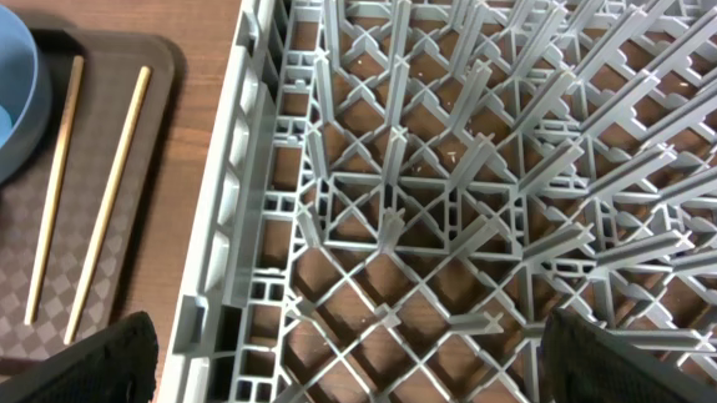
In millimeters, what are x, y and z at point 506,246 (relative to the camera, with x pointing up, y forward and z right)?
(-34, 308, 111)

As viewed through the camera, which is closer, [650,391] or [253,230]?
[650,391]

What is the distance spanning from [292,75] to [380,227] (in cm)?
17.3

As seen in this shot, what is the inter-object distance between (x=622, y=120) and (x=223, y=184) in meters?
0.325

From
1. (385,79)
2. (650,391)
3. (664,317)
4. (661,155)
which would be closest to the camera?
(650,391)

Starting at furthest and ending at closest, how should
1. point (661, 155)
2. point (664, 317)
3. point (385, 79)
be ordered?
point (385, 79) → point (664, 317) → point (661, 155)

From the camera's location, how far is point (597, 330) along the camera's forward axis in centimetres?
8.2

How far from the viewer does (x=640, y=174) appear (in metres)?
0.270

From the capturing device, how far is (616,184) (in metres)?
0.289

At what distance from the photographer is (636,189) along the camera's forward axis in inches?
12.79

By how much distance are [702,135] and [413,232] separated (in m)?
0.255

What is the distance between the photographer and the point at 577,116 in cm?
34.4

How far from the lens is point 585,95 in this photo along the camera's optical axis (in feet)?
1.129

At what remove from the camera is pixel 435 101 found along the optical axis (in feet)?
1.104

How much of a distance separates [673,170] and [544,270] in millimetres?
146

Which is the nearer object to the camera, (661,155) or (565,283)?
(661,155)

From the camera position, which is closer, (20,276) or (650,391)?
(650,391)

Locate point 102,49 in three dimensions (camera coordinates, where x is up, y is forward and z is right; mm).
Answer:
(144, 368, -242)

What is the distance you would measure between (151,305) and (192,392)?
0.109 meters

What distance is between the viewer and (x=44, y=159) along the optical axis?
0.335m

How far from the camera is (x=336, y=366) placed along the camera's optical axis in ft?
0.948

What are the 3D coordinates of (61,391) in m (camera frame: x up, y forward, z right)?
(-0.033, 0.067, -0.051)

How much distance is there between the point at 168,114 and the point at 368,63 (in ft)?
0.609
